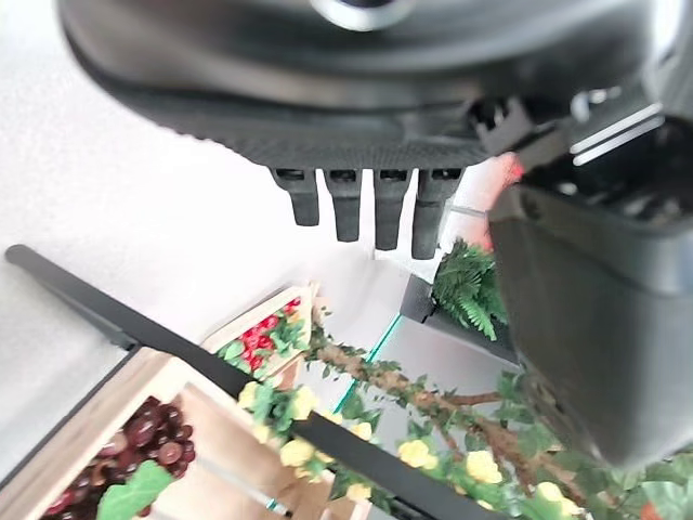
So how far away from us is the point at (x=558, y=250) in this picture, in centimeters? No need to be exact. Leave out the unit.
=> 6
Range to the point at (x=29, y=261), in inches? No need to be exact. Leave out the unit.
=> 20
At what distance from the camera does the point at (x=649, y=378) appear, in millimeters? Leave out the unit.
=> 60
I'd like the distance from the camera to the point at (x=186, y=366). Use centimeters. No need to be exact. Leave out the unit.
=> 33
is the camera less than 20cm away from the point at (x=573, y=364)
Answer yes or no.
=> Yes
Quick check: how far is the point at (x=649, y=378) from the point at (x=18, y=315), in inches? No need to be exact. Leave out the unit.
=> 30
